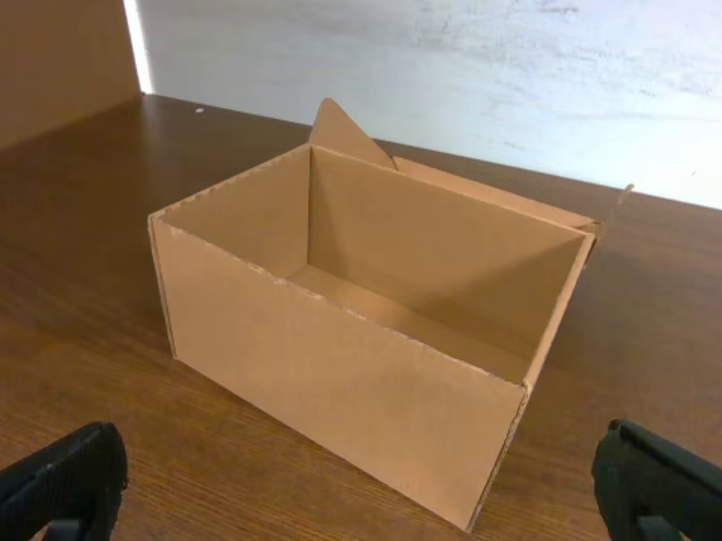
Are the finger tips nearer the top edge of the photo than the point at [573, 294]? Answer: no
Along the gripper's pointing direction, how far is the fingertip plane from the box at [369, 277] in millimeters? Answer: 251 mm
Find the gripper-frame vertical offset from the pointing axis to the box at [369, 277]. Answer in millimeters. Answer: 90 mm down
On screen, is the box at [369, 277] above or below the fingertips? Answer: above
